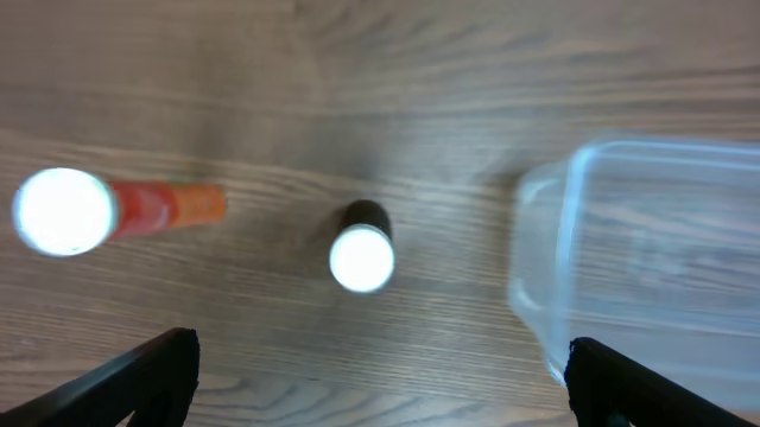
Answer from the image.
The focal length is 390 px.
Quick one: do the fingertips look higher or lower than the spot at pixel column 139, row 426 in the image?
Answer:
Higher.
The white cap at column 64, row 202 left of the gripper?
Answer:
Yep.
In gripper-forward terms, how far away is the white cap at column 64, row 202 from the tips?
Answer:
65 millimetres.
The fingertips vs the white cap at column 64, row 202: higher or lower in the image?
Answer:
Lower.
